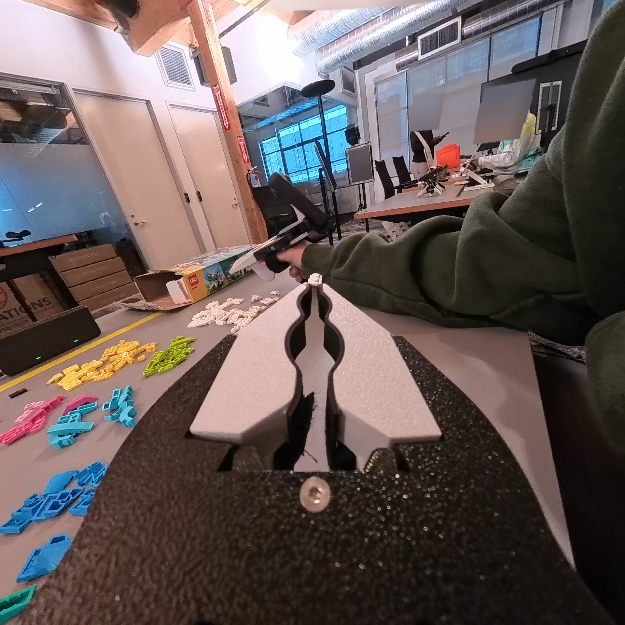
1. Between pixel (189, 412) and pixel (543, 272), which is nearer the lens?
pixel (189, 412)
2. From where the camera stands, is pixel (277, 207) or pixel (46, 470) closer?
pixel (46, 470)
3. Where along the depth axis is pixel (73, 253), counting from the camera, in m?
3.12 m
